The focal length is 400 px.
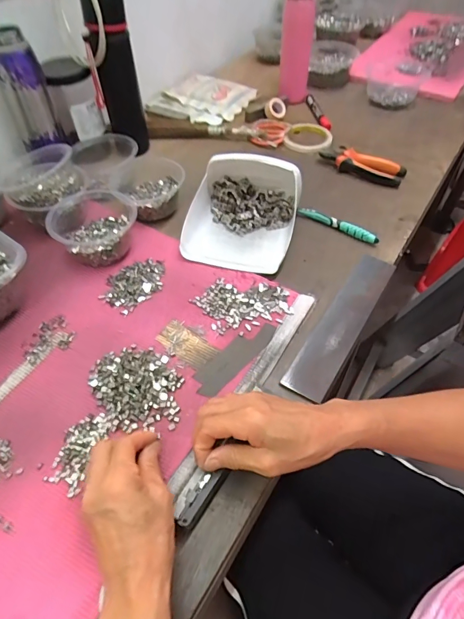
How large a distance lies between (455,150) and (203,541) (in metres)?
0.769

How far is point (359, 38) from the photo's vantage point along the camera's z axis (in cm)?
115.8

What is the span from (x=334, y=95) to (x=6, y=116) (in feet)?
2.234

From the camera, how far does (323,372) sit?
0.453 metres

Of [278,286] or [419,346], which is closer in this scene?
[278,286]

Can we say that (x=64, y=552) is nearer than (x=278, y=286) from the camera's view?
Yes

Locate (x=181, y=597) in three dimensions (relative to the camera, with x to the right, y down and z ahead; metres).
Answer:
(-0.042, 0.239, 0.330)

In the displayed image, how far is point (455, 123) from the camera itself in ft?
2.736

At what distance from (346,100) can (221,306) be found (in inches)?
26.62

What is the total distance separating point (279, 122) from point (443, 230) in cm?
119.3

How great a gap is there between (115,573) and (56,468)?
0.134 m

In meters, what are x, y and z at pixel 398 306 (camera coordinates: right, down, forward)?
(0.589, -0.010, 1.408)

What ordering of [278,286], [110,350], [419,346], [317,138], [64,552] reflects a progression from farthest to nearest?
1. [419,346]
2. [317,138]
3. [278,286]
4. [110,350]
5. [64,552]

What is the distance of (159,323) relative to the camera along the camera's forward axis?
0.495 meters

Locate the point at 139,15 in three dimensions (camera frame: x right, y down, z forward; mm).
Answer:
(-262, -834, 1125)

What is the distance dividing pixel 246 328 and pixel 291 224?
0.199 meters

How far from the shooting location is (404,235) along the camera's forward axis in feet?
1.977

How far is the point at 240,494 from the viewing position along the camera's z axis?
381mm

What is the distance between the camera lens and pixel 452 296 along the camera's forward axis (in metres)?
0.880

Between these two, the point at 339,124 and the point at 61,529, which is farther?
the point at 339,124

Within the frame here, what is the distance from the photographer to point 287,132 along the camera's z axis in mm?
773

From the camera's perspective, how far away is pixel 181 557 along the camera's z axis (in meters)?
0.345

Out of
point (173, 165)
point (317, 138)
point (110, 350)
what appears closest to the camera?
point (110, 350)
